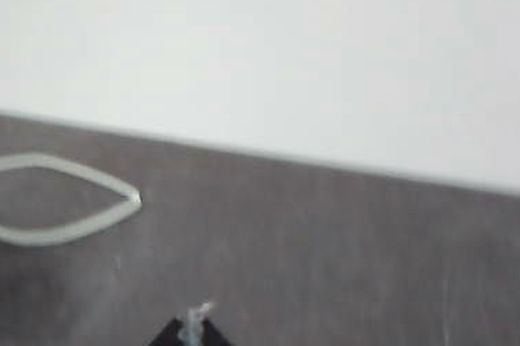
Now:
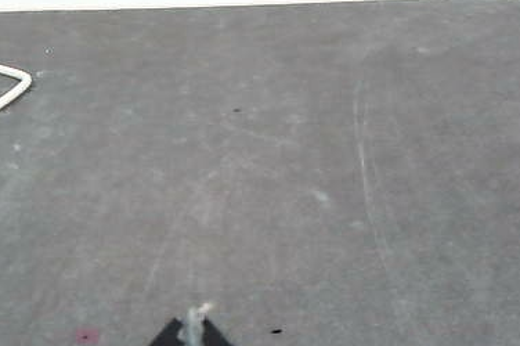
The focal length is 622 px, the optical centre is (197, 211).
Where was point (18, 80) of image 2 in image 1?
[128, 199]
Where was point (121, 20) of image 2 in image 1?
[228, 159]
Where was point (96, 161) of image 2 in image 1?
[188, 290]
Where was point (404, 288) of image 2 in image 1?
out of view
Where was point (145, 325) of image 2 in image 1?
out of view
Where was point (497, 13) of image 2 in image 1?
out of view
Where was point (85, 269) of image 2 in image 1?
out of view
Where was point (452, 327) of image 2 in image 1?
out of view
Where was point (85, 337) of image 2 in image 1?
out of view
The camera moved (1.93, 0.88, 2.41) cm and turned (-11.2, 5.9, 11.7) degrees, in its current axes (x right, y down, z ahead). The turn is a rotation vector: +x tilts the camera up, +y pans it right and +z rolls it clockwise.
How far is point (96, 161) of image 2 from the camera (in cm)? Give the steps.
Same point in image 1: (188, 290)
Lens distortion: small
Corrected for the turn = (188, 290) rotated by (11.2, -5.9, -11.7) degrees = (128, 176)
Shift in x = 128 − 96 = 32 px
Pixels from centre = 128 − 197 = -69 px
Depth = (focal length × move right − pixels from centre × move ahead) / shift = (622 × 1.93 − (-69) × 2.41) / 32 = (1200.46 − (-166.29)) / 32 = 1366.75 / 32 = 42.7 cm
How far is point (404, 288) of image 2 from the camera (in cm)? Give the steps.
Same point in image 1: out of view, so can't triangulate
Depth ≈ 31.3 cm
